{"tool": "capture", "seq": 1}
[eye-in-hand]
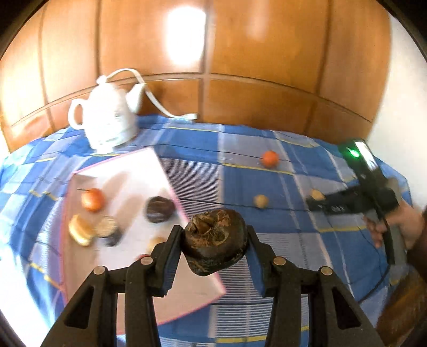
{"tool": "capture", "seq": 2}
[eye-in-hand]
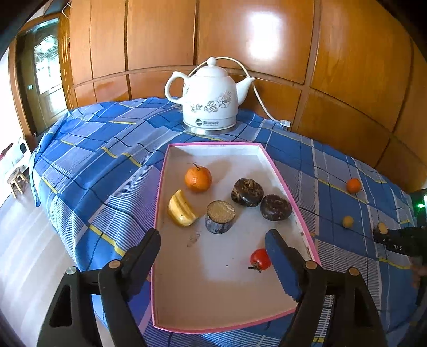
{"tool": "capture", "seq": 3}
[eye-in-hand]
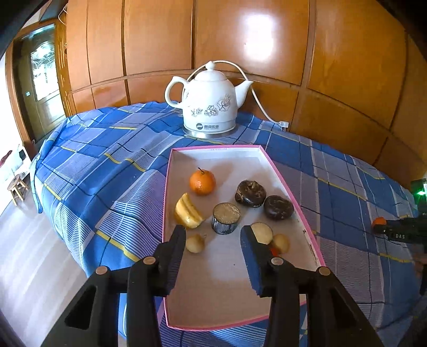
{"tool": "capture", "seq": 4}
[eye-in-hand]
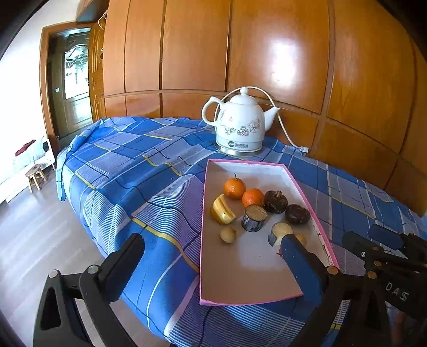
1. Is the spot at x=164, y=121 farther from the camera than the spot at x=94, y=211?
yes
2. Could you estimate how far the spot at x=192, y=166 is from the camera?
380 millimeters
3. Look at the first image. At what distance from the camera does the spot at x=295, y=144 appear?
446 millimeters
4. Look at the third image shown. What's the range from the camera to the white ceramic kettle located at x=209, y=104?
348 millimeters
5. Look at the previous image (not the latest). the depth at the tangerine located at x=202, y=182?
244 millimeters
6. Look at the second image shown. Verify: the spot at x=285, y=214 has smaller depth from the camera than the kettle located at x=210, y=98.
yes
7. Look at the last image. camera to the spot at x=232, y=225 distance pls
250 millimeters
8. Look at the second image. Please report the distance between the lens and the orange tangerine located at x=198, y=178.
236 millimeters
